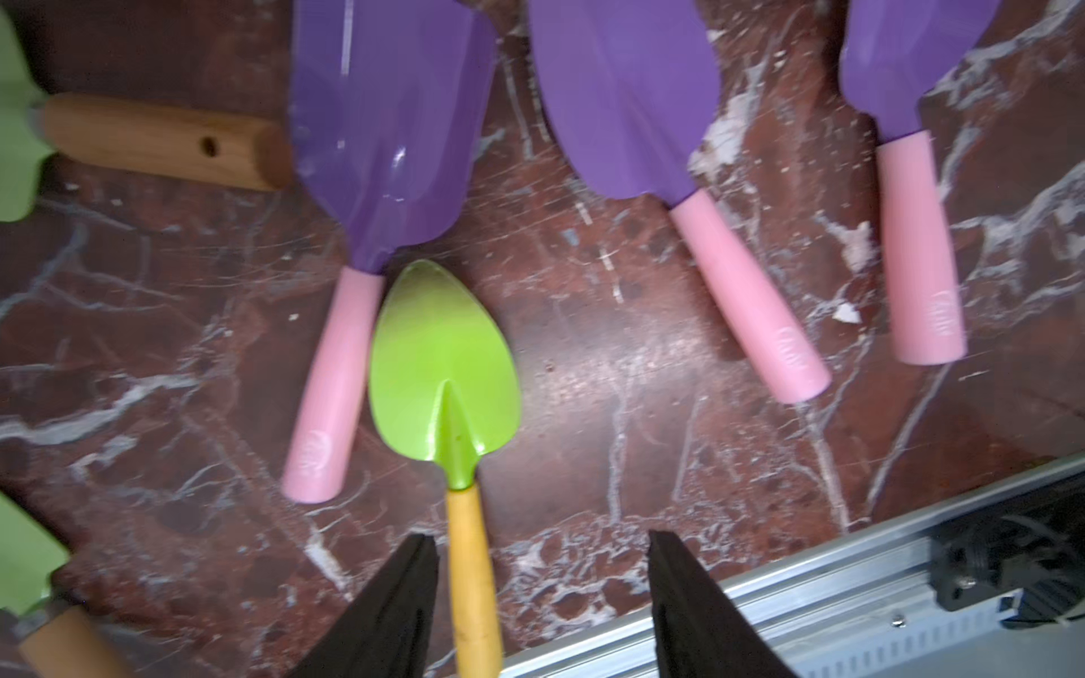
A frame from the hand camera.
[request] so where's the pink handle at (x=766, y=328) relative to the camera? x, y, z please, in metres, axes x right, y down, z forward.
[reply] (0.102, -0.004, 0.170)
